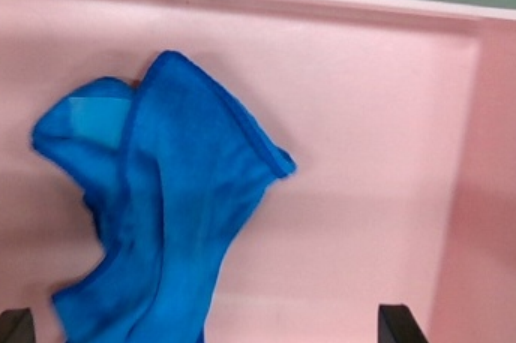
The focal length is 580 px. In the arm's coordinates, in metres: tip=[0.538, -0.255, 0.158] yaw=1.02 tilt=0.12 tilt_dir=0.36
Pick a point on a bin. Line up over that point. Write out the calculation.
Bin: pixel (512, 165)
Going straight down, the gripper lands at: (196, 176)
Error right in the image ≈ 0.158 m
Error up in the image ≈ 0.003 m
Image right, in the arm's axes = (cos(yaw), sin(yaw)) = (cos(1.02), sin(1.02)) = (0.523, 0.852)
Image up, in the arm's axes = (-sin(yaw), cos(yaw)) = (-0.852, 0.523)
Move = error right × image right + error up × image up = 0.158 × (0.523, 0.852) + 0.003 × (-0.852, 0.523) = (0.080, 0.136) m
New position = tip + move = (0.538, -0.255) + (0.080, 0.136) = (0.618, -0.119) m
Length of the move = √(0.080² + 0.136²) = 0.158 m
Lined up before the move (within 0.02 m)? 0.158 ≥ 0.02, so no
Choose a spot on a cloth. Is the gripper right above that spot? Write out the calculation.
Cloth: pixel (159, 223)
Going straight down, the gripper lands at: (196, 176)
Error right in the image ≈ -0.019 m
Error up in the image ≈ -0.022 m
Image right, in the arm's axes = (cos(yaw), sin(yaw)) = (cos(1.02), sin(1.02)) = (0.523, 0.852)
Image up, in the arm's axes = (-sin(yaw), cos(yaw)) = (-0.852, 0.523)
Move = error right × image right + error up × image up = -0.019 × (0.523, 0.852) + (-0.022) × (-0.852, 0.523) = (0.009, -0.028) m
New position = tip + move = (0.538, -0.255) + (0.009, -0.028) = (0.547, -0.283) m
Length of the move = √(0.009² + (-0.028)²) = 0.029 m
Lined up (within 0.02 m)? 0.029 ≥ 0.02, so no
